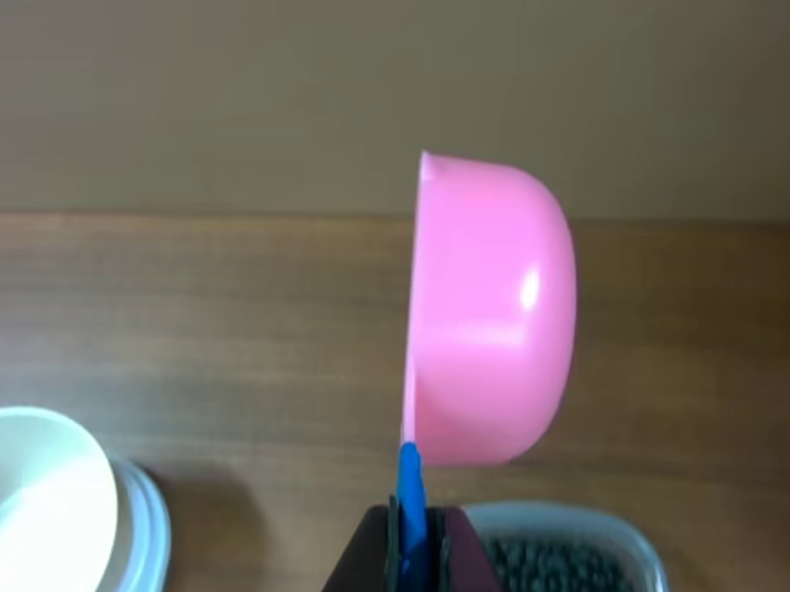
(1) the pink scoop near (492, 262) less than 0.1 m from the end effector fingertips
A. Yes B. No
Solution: A. Yes
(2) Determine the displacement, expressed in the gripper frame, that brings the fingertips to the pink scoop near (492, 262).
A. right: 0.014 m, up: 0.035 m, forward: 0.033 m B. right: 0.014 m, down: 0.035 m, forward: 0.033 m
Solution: A. right: 0.014 m, up: 0.035 m, forward: 0.033 m
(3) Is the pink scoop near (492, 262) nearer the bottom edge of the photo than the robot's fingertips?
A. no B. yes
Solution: A. no
